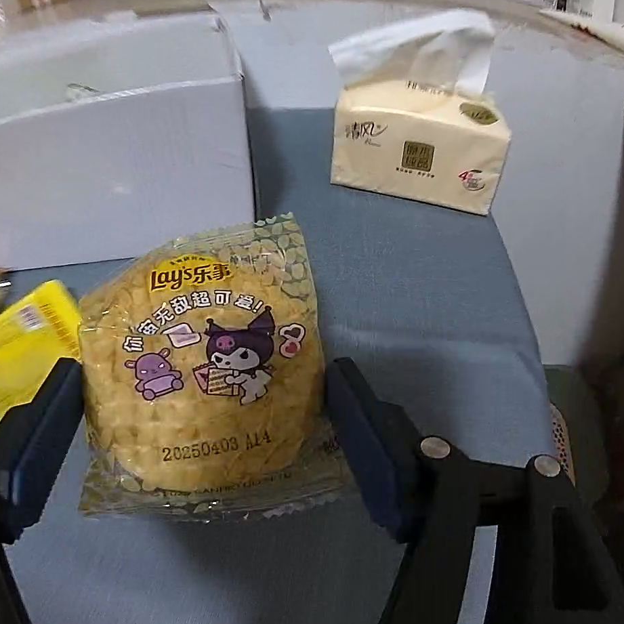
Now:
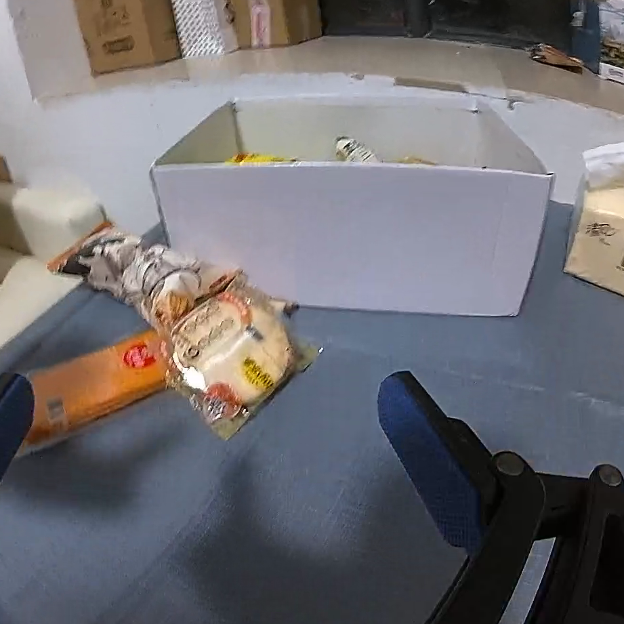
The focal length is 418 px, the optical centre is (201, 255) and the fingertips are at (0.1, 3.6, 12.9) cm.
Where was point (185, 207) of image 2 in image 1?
out of view
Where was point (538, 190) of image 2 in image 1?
[224, 96]
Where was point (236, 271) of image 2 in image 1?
out of view
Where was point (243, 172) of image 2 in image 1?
out of view
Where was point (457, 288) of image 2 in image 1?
[165, 221]
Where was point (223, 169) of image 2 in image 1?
out of view
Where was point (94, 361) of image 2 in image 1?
out of view
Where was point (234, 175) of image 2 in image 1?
out of view
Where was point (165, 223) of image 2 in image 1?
out of view
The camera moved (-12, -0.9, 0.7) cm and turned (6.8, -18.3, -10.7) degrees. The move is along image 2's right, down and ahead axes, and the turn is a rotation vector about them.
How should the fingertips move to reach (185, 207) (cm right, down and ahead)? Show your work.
Same point in image 1: out of view, so can't triangulate
Depth ≈ 30.4 cm
Right of the camera = (x - centre x) · depth / focal length = (185 - 201) · 30.4 / 418 = -1.2 cm
Down from the camera = (y - centre y) · depth / focal length = (207 - 255) · 30.4 / 418 = -3.5 cm
From the fingertips = (right, down, depth) - fingertips = (-1.2, -3.5, 30.4) - (0.1, 3.6, 12.9) = (-1.3, -7.1, 17.5) cm
Between the fingers? no
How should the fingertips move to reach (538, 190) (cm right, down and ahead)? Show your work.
Same point in image 1: (224, 96)
Lens distortion: too large to triangulate
Depth ≈ 19.8 cm
Right of the camera ≈ 21.4 cm
Down from the camera ≈ -4.2 cm
From the fingertips = (right, down, depth) - fingertips = (21.4, -4.2, 19.8) - (0.1, 3.6, 12.9) = (21.3, -7.8, 6.9) cm
Between the fingers? no
